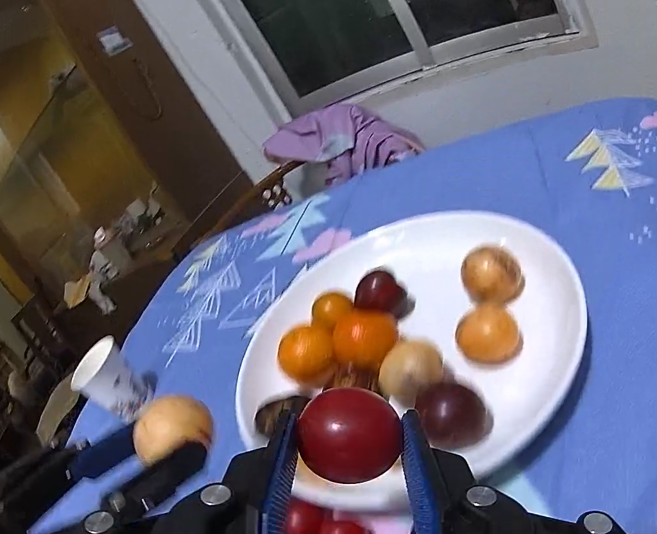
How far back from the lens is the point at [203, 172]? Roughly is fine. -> 135 centimeters
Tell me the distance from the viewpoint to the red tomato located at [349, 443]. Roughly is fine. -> 11 centimeters
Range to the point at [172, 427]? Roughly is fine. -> 16 centimeters
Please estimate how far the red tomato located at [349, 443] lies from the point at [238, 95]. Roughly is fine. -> 147 centimeters
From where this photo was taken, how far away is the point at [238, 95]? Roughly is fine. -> 136 centimeters
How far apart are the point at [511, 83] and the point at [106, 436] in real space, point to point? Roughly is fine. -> 134 centimeters
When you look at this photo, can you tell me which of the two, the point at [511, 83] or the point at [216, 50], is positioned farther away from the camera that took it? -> the point at [216, 50]
